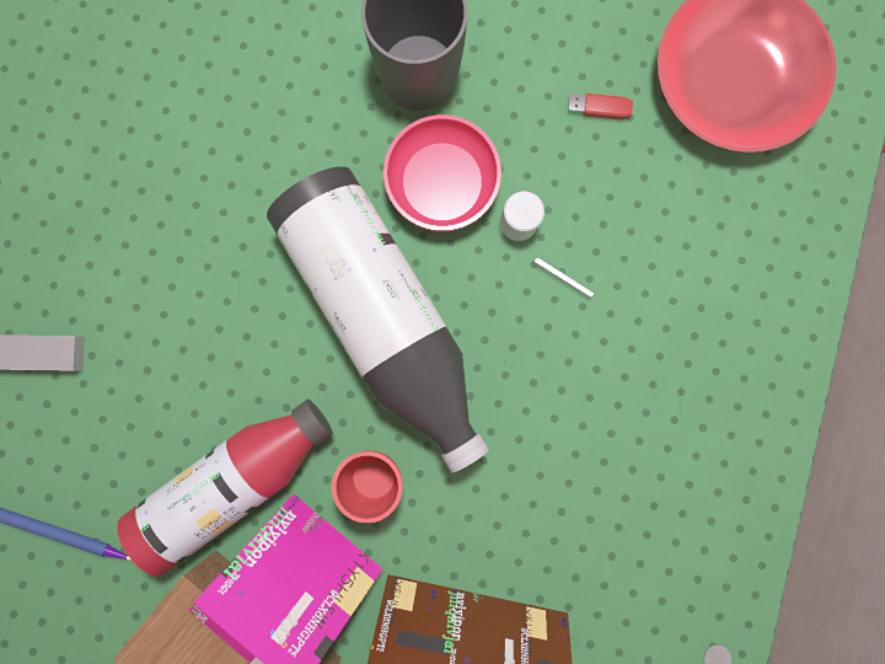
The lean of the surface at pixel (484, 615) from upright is 30°.
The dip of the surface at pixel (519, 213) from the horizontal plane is 0°.
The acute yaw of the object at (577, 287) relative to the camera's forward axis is 58°.
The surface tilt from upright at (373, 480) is 90°.
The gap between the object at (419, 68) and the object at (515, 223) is 90 mm.
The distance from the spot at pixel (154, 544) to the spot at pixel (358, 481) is 137 mm.
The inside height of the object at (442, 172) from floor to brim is 22 mm.
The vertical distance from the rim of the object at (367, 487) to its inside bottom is 42 mm.
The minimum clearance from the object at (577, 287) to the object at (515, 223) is 15 mm.
